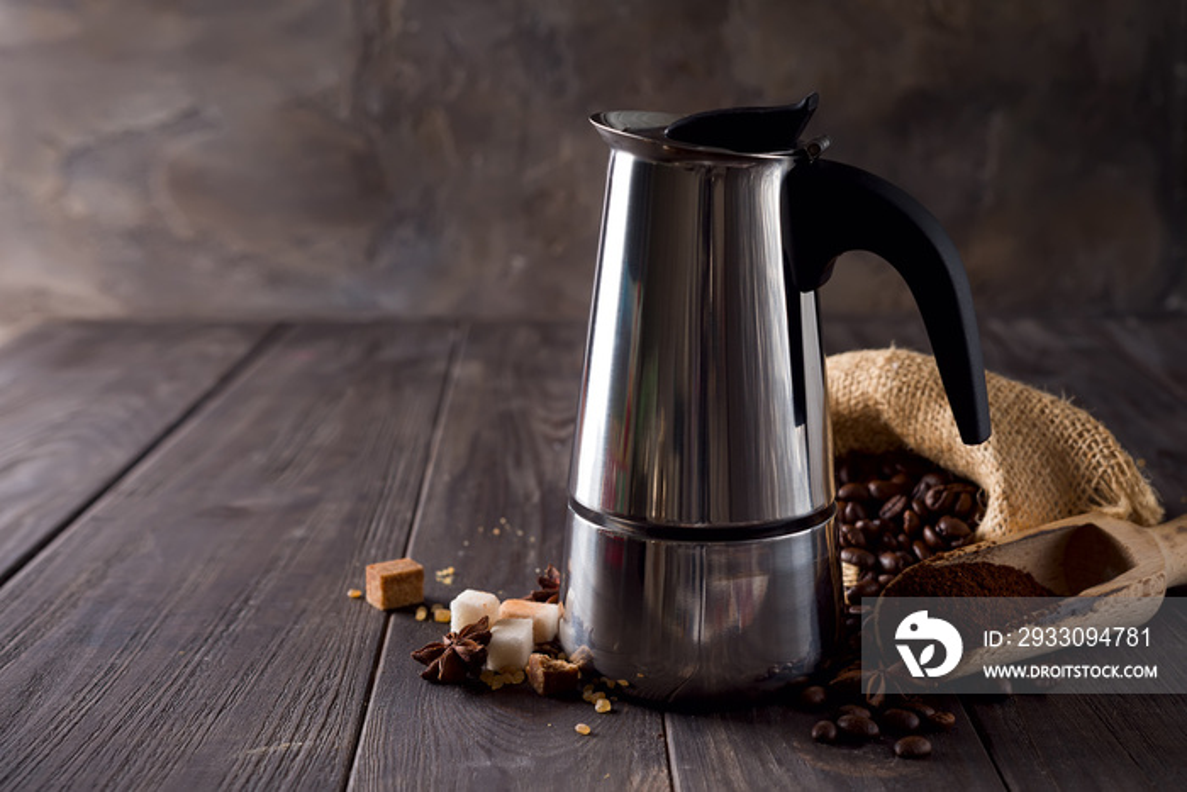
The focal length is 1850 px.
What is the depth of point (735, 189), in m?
0.57
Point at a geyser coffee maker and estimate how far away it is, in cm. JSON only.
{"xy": [730, 396], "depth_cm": 57.3}
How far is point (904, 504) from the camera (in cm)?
72.6
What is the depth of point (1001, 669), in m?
0.60
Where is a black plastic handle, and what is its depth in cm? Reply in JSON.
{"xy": [909, 251], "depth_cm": 56.0}
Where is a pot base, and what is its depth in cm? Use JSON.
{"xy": [699, 607], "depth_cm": 57.9}
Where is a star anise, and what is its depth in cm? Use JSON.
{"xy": [455, 653], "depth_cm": 61.5}
